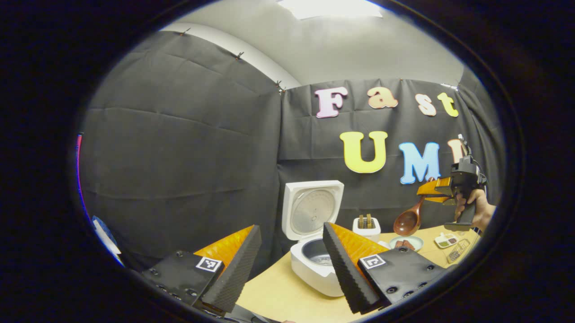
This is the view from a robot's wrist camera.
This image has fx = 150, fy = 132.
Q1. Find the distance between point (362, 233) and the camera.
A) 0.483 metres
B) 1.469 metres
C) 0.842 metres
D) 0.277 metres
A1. A

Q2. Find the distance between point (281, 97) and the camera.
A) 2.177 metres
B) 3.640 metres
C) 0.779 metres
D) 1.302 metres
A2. D

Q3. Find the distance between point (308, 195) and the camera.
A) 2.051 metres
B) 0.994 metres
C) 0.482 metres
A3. C

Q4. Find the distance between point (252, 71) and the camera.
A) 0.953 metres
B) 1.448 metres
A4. A

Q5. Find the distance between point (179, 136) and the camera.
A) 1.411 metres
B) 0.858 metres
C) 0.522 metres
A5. C

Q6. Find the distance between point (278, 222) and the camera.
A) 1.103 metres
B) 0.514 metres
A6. A

